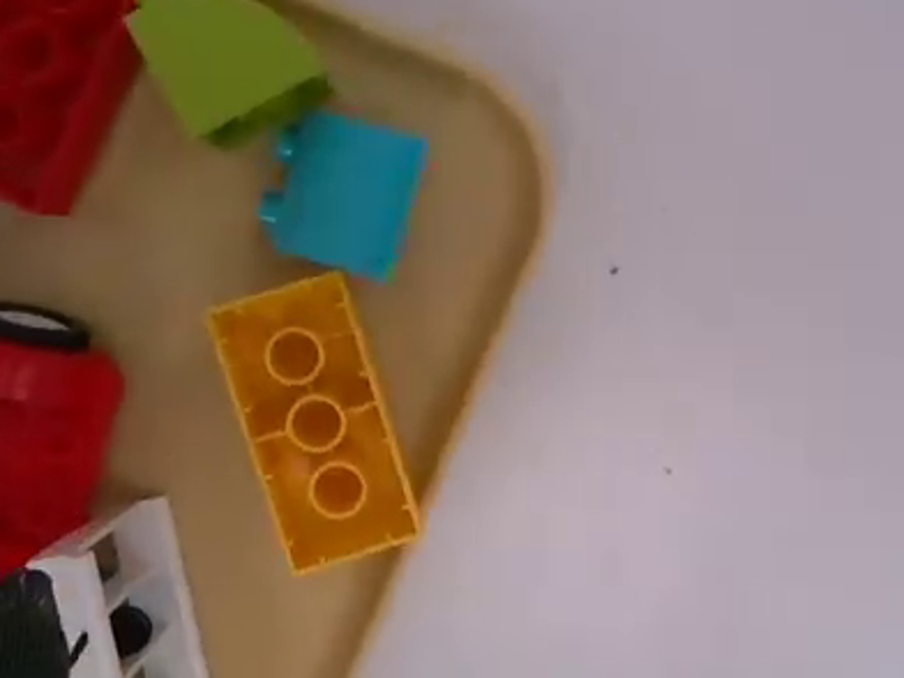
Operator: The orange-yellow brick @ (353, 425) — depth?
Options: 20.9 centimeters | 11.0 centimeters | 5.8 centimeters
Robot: 20.9 centimeters
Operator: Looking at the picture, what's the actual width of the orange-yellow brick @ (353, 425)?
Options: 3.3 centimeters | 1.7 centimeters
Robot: 3.3 centimeters
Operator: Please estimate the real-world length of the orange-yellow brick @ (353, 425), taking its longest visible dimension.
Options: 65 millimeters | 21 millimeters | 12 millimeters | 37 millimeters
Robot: 65 millimeters
